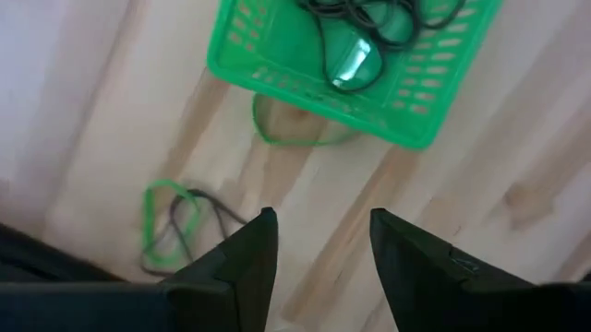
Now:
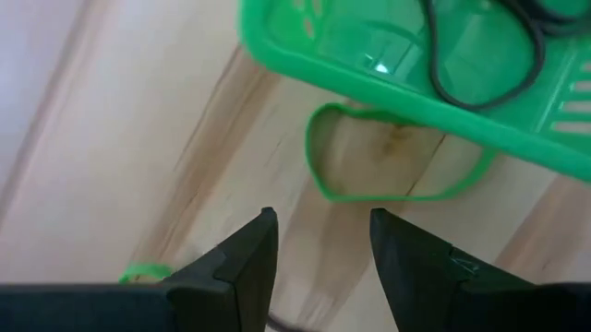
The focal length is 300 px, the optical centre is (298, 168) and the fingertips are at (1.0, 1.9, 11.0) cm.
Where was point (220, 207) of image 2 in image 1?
[205, 151]
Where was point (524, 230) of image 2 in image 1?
[380, 170]
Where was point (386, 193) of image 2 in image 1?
[302, 140]
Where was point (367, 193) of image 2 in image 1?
[291, 141]
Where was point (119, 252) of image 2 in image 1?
[144, 175]
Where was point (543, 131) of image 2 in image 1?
[387, 106]
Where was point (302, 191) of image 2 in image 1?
[252, 138]
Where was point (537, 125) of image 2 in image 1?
[384, 100]
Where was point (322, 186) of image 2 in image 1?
[264, 136]
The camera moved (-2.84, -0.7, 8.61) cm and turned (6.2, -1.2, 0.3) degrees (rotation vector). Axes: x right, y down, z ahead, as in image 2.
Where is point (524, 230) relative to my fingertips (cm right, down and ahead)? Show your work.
In image 1: (380, 170)
Lens distortion: small
With the camera's turn undone = (380, 170) rotated by (-6.2, 1.2, -0.3) degrees = (387, 202)
Disparity in x = 387 − 524 = -137 px
Pixels from centre = 387 − 298 = 89 px
Depth = (focal length × move right − pixels from centre × move ahead) ÷ disparity = (300 × (-2.84) − 89 × 8.61) ÷ (-137) = (-852 − 766.29) ÷ (-137) = -1618.29 ÷ (-137) = 11.8 cm
Right of the camera = (x − centre x) × depth ÷ focal length = (524 − 298) × 11.8 ÷ 300 = 8.9 cm
Down from the camera = (y − centre y) × depth ÷ focal length = (230 − 168) × 11.8 ÷ 300 = 2.4 cm
Offset = (right, down, depth) − fingertips = (8.9, 2.4, 11.8) − (1.0, 1.9, 11.0) = (7.9, 0.5, 0.8) cm
If I closed now, would that point be between the fingertips? no
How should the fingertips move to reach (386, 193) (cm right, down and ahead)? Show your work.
In image 1: (302, 140)
Lens distortion: small
With the camera's turn undone = (302, 140) rotated by (-6.2, 1.2, -0.3) degrees = (308, 173)
Disparity in x = 308 − 386 = -78 px
Pixels from centre = 308 − 298 = 10 px
Depth = (focal length × move right − pixels from centre × move ahead) ÷ disparity = (300 × (-2.84) − 10 × 8.61) ÷ (-78) = (-852 − 86.1) ÷ (-78) = -938.1 ÷ (-78) = 12.0 cm
Right of the camera = (x − centre x) × depth ÷ focal length = (386 − 298) × 12.0 ÷ 300 = 3.5 cm
Down from the camera = (y − centre y) × depth ÷ focal length = (193 − 168) × 12.0 ÷ 300 = 1.0 cm
Offset = (right, down, depth) − fingertips = (3.5, 1.0, 12.0) − (1.0, 1.9, 11.0) = (2.5, -0.9, 1.0) cm
If I closed now, would that point be between the fingertips? maybe
